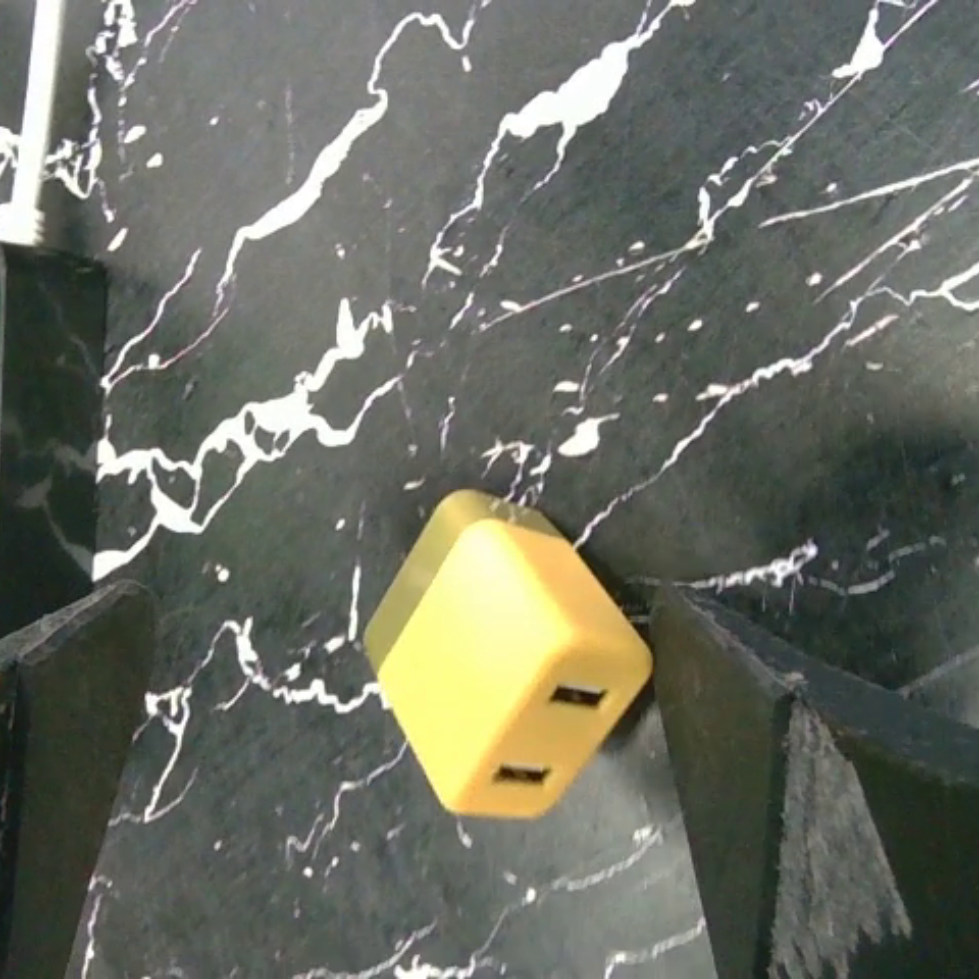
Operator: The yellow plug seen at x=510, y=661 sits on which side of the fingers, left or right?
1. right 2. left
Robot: 1
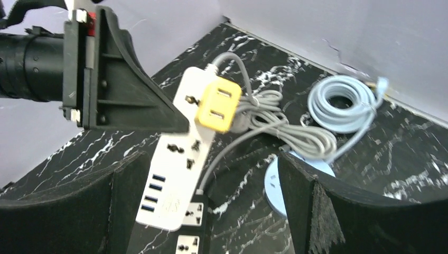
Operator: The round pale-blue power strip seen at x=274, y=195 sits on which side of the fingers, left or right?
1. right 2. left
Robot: 1
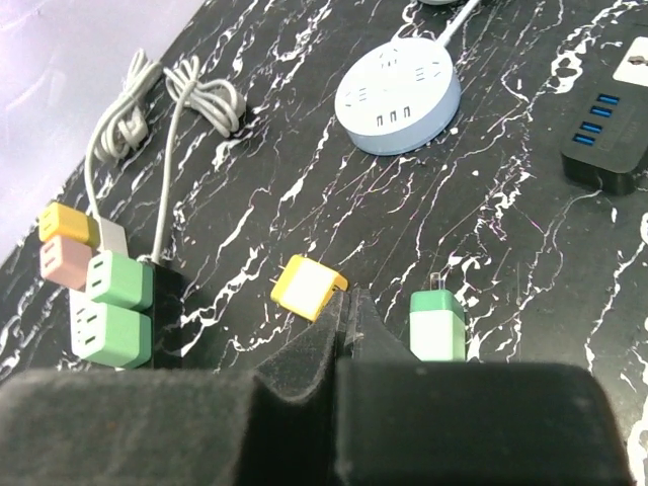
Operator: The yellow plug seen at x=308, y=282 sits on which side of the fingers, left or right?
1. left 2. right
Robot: 1
